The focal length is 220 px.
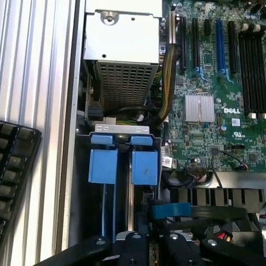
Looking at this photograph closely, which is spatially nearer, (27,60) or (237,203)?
(237,203)

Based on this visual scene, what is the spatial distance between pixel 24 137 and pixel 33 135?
11 millimetres

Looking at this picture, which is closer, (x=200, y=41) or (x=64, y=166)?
(x=64, y=166)

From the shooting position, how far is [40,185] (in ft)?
1.04

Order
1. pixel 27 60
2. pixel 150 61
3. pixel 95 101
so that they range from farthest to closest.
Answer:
pixel 27 60, pixel 95 101, pixel 150 61

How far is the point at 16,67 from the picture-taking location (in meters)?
0.35

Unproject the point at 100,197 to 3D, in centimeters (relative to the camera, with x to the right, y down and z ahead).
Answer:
(-2.9, 5.8, 19.6)

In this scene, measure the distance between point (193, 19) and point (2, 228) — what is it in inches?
16.23

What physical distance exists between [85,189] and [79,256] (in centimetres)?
8.9

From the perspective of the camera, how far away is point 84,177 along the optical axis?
179 millimetres

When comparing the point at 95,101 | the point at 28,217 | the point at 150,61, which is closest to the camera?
the point at 150,61

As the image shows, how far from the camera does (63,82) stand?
0.35 m

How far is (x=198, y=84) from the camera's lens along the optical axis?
1.103ft

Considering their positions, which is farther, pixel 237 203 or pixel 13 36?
pixel 13 36

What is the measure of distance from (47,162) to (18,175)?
0.05 metres

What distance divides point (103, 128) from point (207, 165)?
196mm

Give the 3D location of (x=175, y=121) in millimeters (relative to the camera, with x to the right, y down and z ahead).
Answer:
(63, -17, 322)

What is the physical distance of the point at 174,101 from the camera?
0.33 m

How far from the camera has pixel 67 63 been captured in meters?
0.36

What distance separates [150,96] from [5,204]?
9.48 inches

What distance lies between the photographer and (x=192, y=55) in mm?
347

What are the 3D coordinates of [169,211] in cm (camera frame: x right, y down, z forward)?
(2.6, 5.6, 15.4)
